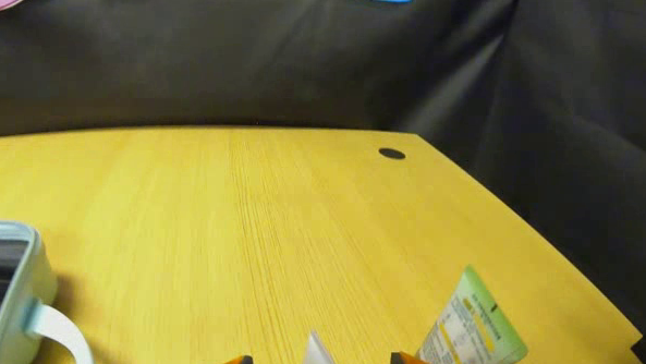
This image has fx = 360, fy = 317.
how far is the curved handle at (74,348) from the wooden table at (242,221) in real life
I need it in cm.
25.4 centimetres.
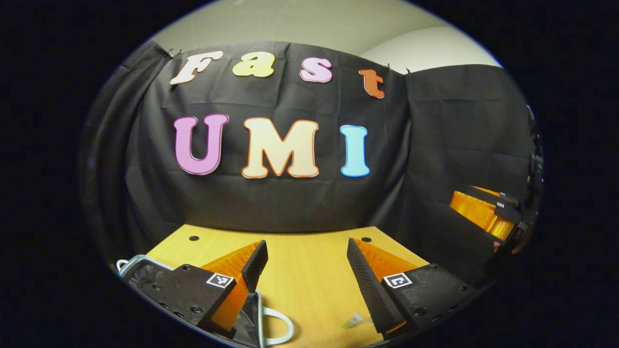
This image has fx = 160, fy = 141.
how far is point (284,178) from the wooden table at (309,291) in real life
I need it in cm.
50.7 centimetres.
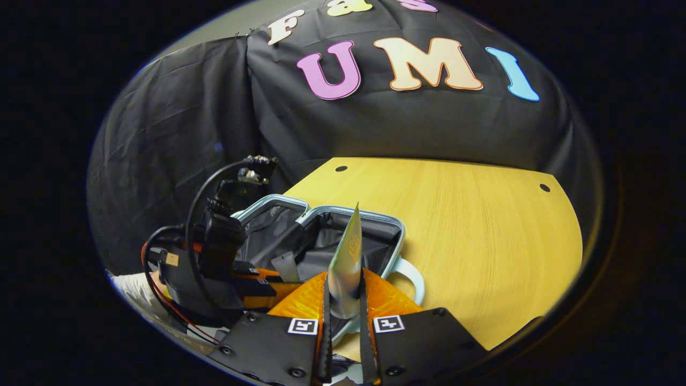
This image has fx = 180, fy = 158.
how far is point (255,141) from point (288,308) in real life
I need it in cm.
97.4 centimetres.
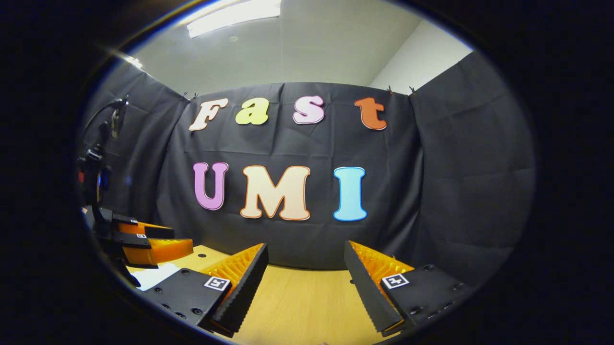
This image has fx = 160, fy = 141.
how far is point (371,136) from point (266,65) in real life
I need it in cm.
200.9 centimetres.
